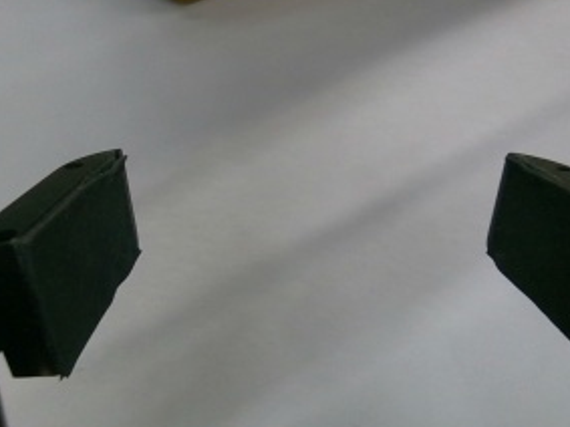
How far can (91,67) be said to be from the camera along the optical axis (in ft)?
0.686

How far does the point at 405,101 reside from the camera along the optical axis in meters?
0.196

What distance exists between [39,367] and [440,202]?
5.80 inches

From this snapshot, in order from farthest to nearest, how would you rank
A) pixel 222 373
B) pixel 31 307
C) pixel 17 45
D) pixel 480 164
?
pixel 17 45 → pixel 480 164 → pixel 222 373 → pixel 31 307

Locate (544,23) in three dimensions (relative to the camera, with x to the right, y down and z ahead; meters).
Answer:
(0.129, -0.095, 0.216)

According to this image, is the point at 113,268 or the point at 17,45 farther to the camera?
the point at 17,45

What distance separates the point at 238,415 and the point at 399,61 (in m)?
0.168

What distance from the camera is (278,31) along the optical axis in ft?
0.712

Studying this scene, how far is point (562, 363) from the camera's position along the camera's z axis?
14.7cm

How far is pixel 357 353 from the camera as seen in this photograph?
0.491 feet

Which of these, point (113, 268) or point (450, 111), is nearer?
point (113, 268)

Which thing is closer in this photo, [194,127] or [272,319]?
[272,319]

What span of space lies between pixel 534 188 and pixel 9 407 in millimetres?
167

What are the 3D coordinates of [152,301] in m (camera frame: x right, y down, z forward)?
(-0.048, 0.032, 0.159)

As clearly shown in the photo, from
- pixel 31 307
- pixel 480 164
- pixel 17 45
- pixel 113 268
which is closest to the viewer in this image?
pixel 31 307

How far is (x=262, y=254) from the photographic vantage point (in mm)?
166

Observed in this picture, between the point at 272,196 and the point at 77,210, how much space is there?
0.104m

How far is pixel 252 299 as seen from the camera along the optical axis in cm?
15.8

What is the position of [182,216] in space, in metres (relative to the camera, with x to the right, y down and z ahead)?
(-0.041, 0.001, 0.173)

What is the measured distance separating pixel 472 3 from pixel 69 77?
203 mm

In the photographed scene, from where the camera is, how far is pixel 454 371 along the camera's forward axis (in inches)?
5.76

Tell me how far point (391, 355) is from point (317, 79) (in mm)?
125

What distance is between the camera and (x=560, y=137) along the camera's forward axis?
0.186 m
